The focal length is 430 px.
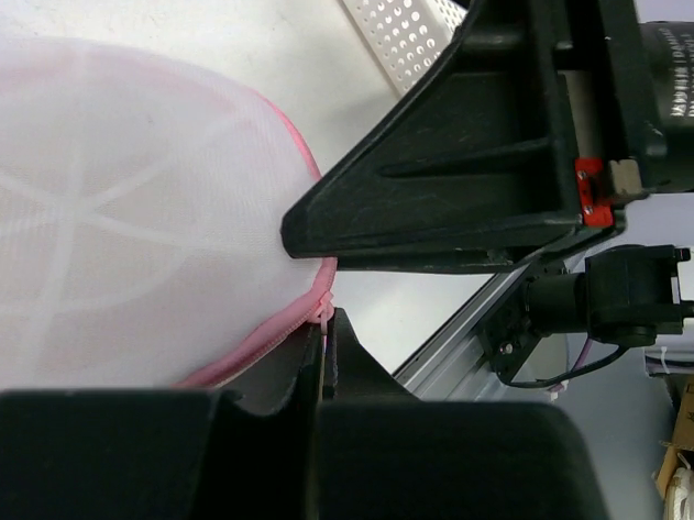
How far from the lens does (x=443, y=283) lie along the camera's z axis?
1.337ft

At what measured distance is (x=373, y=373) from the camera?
3.44 inches

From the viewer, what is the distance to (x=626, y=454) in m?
0.58

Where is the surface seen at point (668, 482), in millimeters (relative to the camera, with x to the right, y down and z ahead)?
(469, 325, 622)

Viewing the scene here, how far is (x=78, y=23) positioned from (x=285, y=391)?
0.897 ft

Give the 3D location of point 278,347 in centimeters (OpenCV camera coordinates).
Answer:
(-1.6, 2.1, 10.3)

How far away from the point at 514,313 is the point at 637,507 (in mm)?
374

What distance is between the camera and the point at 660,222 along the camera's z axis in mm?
621

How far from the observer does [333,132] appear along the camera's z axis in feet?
1.16

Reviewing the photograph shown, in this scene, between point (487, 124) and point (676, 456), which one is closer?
point (487, 124)

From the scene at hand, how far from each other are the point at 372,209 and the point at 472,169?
3.1 centimetres

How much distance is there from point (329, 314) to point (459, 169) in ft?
0.19

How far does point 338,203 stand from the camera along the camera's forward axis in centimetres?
12.5

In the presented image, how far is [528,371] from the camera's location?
0.46 metres

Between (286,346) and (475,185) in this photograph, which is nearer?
(286,346)

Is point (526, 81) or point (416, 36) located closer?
point (526, 81)

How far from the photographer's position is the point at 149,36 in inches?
10.63

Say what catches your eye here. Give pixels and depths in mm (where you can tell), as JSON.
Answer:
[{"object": "mesh dome", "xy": [139, 217]}, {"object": "zipper", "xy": [326, 310], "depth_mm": 130}]
